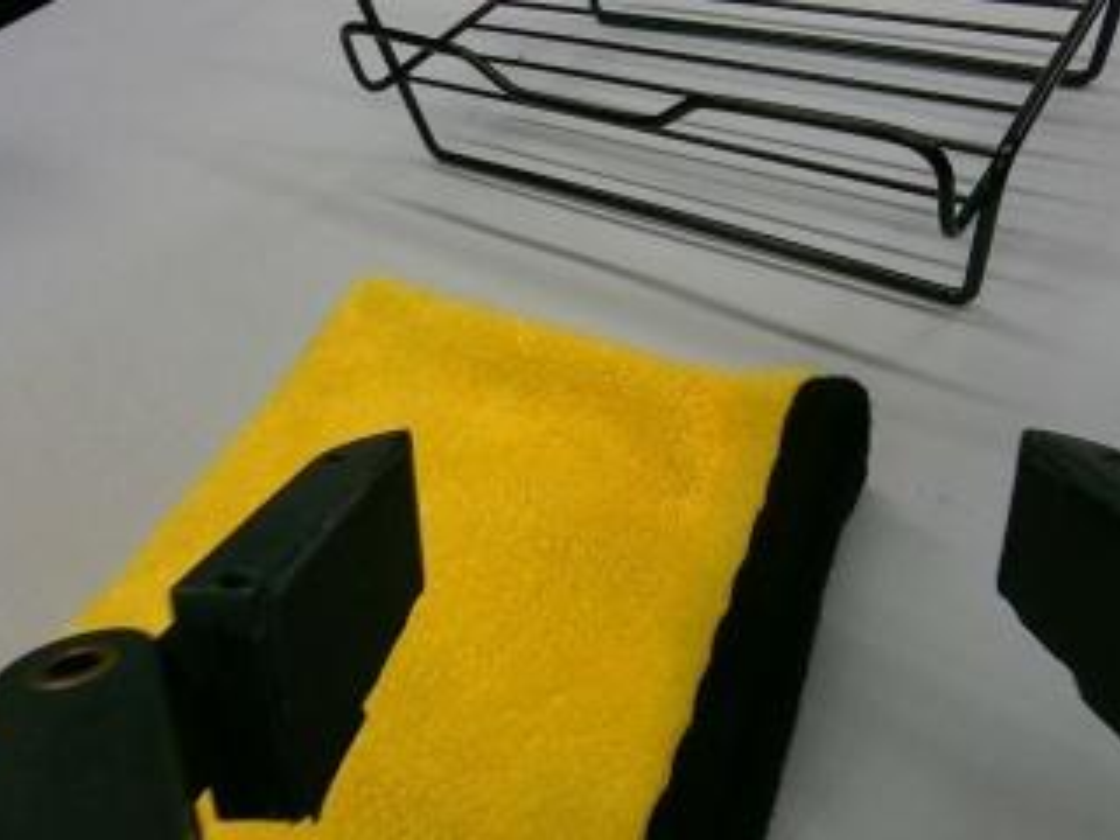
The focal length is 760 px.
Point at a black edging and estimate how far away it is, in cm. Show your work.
Location: (712, 806)
Edges: (731, 602), (814, 630)
Size in the image = √((814 - 731)² + (630 - 602)²) = 88 px
True size ≈ 1.5 cm
Depth = focal length · true size / size in the image = 760 · 1.5 / 88 = 13.0 cm
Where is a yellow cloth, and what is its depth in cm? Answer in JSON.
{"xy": [600, 446], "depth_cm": 16.6}
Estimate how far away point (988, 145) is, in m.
0.23
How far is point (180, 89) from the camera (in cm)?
37.2
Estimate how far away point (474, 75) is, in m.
0.32
